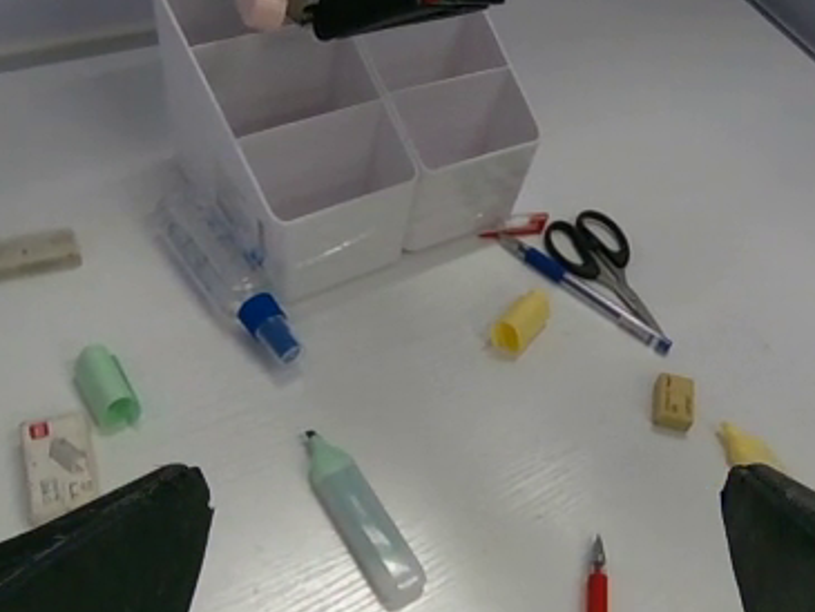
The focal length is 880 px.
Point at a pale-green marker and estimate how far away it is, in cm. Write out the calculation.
Position in the image: (353, 508)
Edges: (309, 431), (411, 602)
Apparent size = √((411 - 309)² + (602 - 431)²) = 199 px
True size ≈ 10.6 cm
Depth = focal length × true size / apparent size = 880 × 10.6 / 199 = 46.9 cm
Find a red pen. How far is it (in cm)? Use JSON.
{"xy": [597, 586], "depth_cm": 45.1}
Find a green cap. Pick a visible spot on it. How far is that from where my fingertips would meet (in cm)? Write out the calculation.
Where the fingertips would meet: pixel (463, 481), depth ≈ 14.9 cm
Green cap: pixel (101, 383), depth ≈ 44.2 cm
Forward = object depth - fingertip depth = 44.2 - 14.9 = 29.3 cm
Right of the fingertips ≈ -19.6 cm
Down from the fingertips ≈ -1.8 cm
Total distance = √(forward² + right² + down²) = √(29.3² + (-19.6)² + (-1.8)²) = 35.3 cm
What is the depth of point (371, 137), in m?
0.52
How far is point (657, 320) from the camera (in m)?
0.58
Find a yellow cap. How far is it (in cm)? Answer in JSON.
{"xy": [514, 333], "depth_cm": 52.6}
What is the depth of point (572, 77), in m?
0.71
